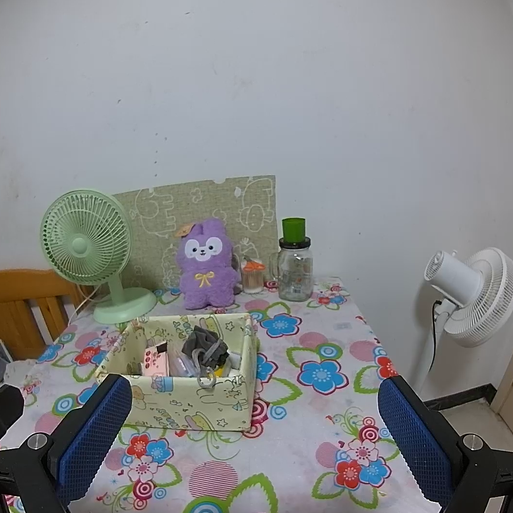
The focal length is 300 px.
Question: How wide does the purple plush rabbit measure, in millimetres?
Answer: 124

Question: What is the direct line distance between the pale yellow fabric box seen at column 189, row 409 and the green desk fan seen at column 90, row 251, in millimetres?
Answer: 394

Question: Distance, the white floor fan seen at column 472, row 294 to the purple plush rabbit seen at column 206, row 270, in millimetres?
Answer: 681

